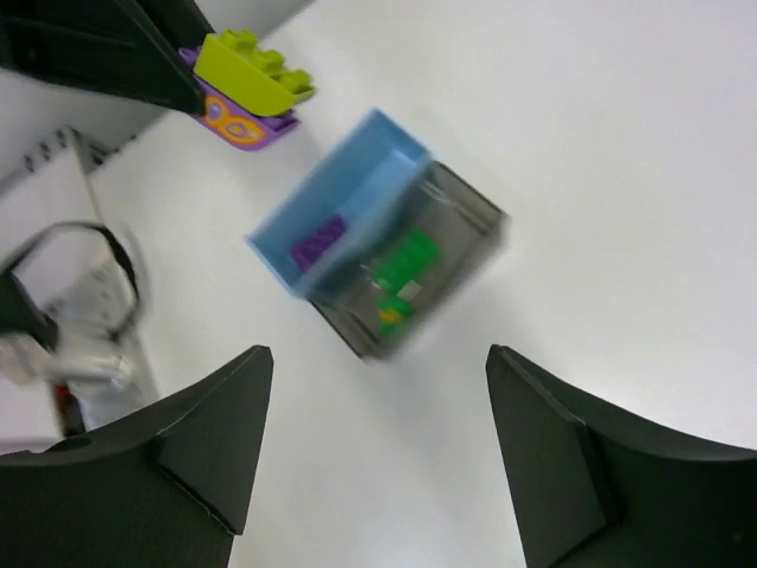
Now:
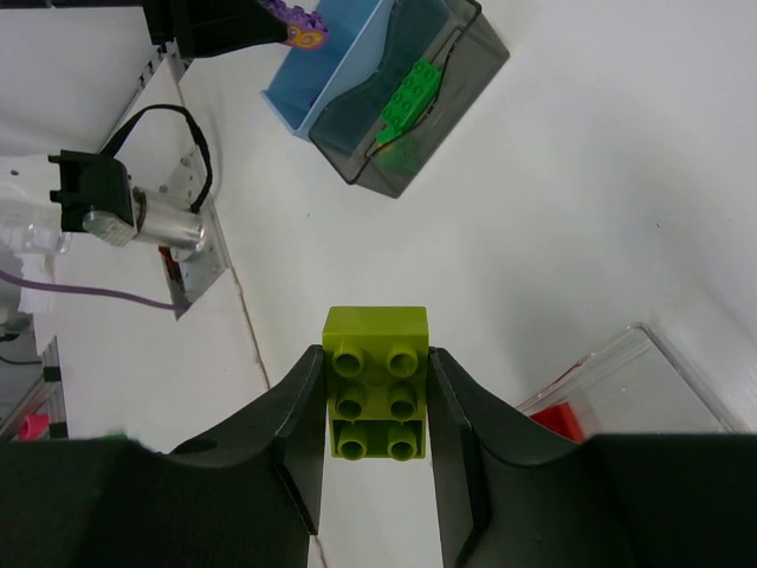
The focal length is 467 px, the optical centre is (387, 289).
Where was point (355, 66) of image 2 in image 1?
[361, 234]
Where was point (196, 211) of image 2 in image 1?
[115, 338]
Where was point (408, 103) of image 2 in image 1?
[405, 271]
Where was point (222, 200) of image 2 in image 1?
[150, 328]
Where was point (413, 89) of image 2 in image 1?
[409, 257]
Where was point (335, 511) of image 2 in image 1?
out of view
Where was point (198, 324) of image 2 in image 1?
hidden
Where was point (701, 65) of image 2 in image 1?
[670, 291]
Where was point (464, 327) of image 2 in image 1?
[468, 505]
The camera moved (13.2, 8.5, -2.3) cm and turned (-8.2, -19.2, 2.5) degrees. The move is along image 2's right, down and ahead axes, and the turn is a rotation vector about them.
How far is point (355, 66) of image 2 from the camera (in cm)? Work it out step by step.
Same point in image 1: (361, 234)
Lens distortion: small
Corrected for the turn = (361, 234) rotated by (8.2, 19.2, -2.5) degrees = (519, 158)
Parallax in x = 519 - 355 = 164 px
Pixels from centre = 519 - 387 = 132 px
Depth = (focal length * move right - pixels from centre * move ahead) / parallax = (467 * 13.2 - 132 * (-2.3)) / 164 = (6164.4 - (-303.6)) / 164 = 6468 / 164 = 39.4 cm
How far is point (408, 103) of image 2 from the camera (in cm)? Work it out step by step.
Same point in image 1: (405, 271)
Lens distortion: small
Corrected for the turn = (405, 271) rotated by (8.2, 19.2, -2.5) degrees = (570, 194)
Parallax in x = 570 - 408 = 162 px
Pixels from centre = 570 - 387 = 183 px
Depth = (focal length * move right - pixels from centre * move ahead) / parallax = (467 * 13.2 - 183 * (-2.3)) / 162 = (6164.4 - (-420.9)) / 162 = 6585.3 / 162 = 40.6 cm
